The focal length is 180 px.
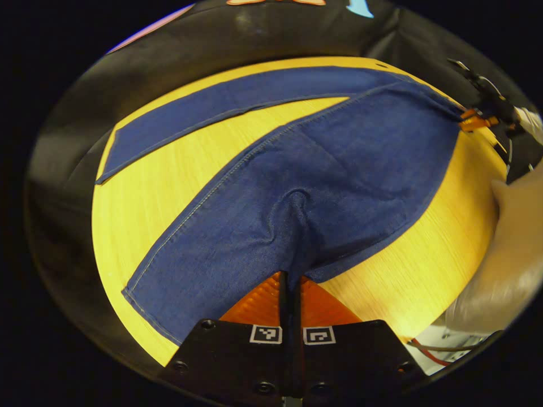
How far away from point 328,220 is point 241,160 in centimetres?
11.9

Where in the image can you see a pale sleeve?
[519, 249]

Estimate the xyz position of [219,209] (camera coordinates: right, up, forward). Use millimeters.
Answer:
(-52, -6, 176)

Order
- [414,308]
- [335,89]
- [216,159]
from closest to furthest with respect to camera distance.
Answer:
[414,308] < [216,159] < [335,89]

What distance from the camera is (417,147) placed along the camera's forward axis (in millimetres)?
196

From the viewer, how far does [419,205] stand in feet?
0.51

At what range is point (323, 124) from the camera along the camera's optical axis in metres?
0.21

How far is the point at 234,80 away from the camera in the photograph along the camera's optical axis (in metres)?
0.30

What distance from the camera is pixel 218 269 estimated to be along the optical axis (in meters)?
0.15

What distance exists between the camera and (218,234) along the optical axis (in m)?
0.16

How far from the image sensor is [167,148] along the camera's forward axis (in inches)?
9.13

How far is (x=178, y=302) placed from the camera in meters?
0.13

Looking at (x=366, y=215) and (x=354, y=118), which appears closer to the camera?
(x=366, y=215)

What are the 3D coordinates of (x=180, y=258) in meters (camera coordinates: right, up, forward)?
(-0.091, -0.059, 0.155)

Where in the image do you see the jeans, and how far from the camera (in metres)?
(293, 186), 0.179 metres

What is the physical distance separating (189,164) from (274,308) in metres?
0.21

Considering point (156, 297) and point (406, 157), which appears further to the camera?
point (406, 157)

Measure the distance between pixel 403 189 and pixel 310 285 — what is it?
165 millimetres

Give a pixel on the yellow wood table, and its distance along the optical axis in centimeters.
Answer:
[423, 265], 12.7 centimeters

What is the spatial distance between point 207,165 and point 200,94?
0.747 feet
